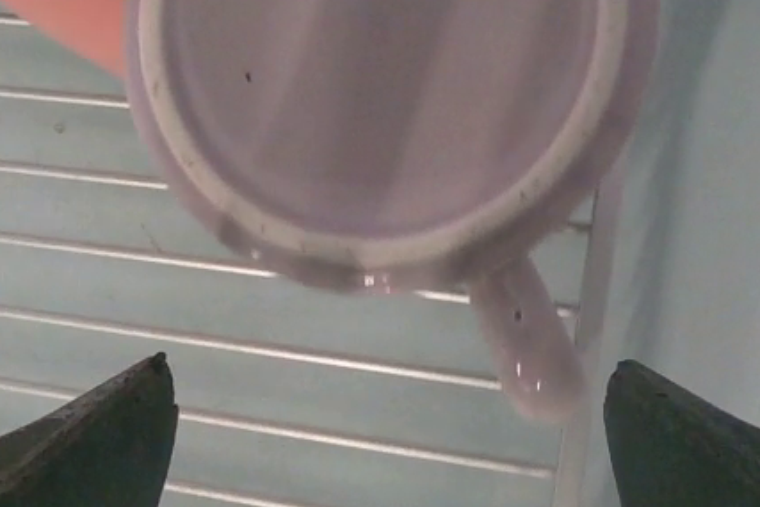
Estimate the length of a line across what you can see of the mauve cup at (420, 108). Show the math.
Actual size ≈ 9.5 cm
Edge pixels: (127, 50), (619, 148)
Apparent size = √((619 − 127)² + (148 − 50)²) = 502 px
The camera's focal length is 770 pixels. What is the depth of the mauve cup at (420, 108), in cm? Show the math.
Distance = focal length × actual size / apparent size = 770 × 9.5 / 502 = 14.6 cm
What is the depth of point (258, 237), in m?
0.146
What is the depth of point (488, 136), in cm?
13.9
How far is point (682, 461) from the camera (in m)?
0.109
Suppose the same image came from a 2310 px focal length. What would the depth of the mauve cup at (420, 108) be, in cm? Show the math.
Distance = focal length × actual size / apparent size = 2310 × 9.5 / 502 = 43.7 cm
